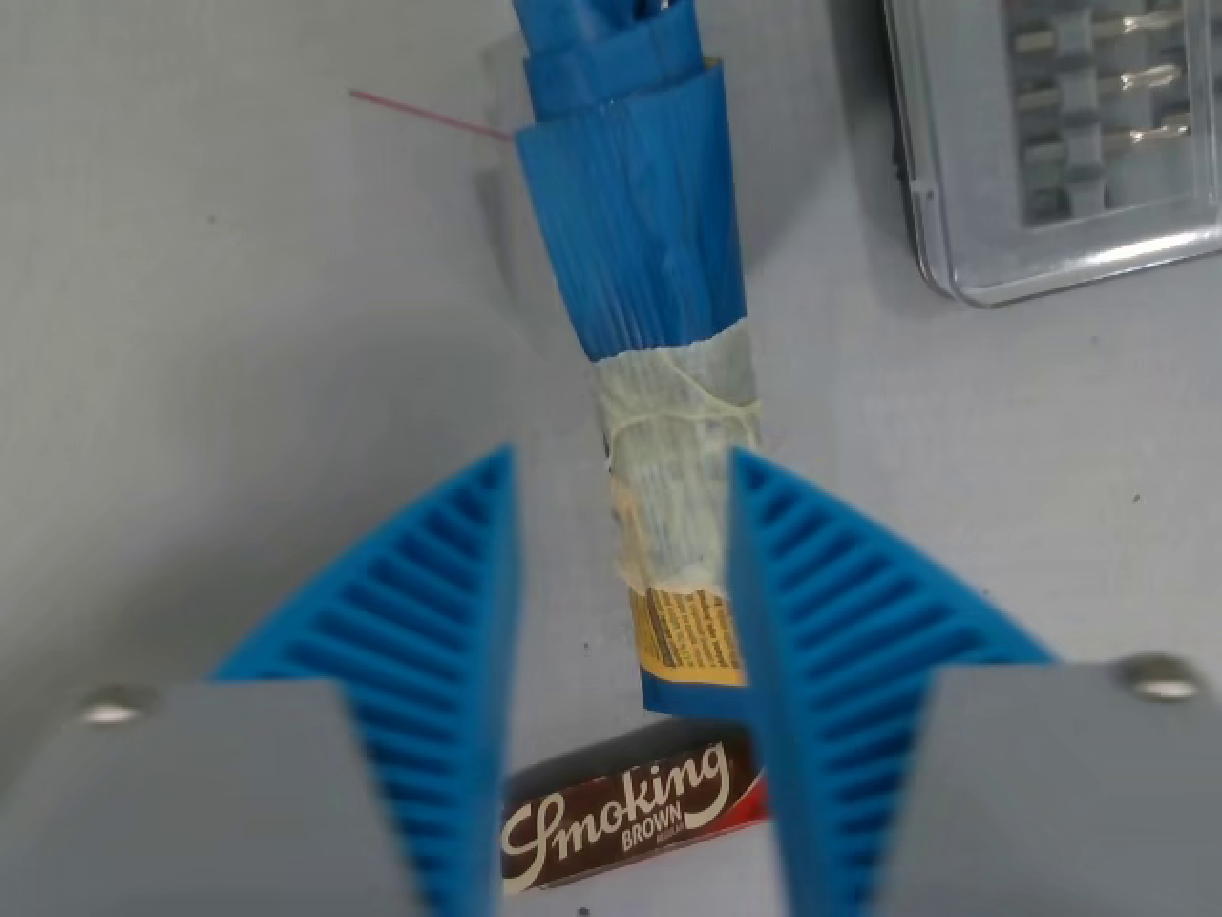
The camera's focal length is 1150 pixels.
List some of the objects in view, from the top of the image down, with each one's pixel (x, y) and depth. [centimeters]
1. clear plastic case: [1049, 146]; 21.2 cm
2. brown rolling paper pack: [629, 816]; 27.4 cm

